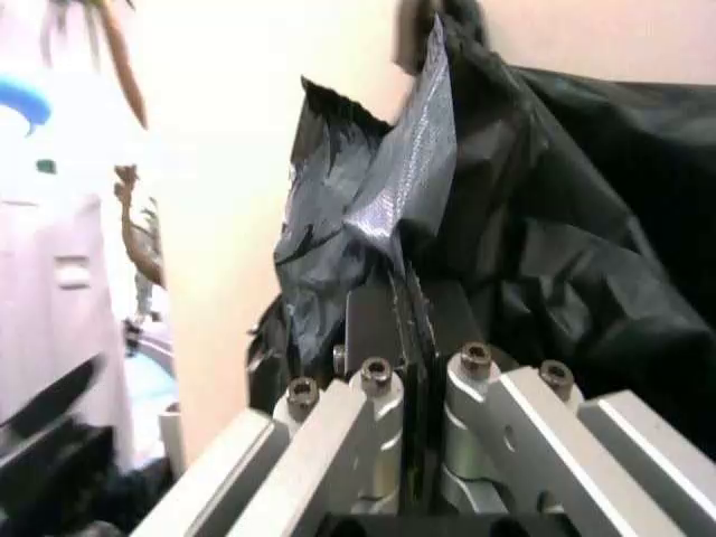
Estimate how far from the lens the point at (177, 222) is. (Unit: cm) approximately 62.2 cm
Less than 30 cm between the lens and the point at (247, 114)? nope
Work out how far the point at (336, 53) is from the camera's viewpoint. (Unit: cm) approximately 42.0 cm
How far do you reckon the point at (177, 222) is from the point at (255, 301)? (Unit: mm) approximately 216 mm
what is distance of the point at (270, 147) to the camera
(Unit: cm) approximately 48.7 cm
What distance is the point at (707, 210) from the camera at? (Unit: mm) approximately 206 mm
